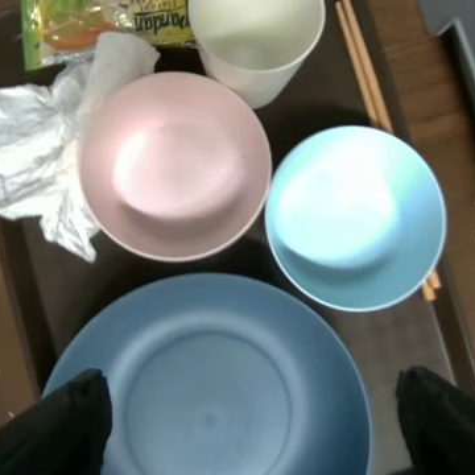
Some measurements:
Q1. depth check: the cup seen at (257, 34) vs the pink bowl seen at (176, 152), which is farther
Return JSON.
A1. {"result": "pink bowl"}

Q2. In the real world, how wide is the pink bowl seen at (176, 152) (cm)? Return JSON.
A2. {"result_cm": 12.0}

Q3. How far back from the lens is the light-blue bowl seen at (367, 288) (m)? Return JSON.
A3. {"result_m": 0.299}

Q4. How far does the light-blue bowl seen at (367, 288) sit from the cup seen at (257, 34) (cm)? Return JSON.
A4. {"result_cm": 18.1}

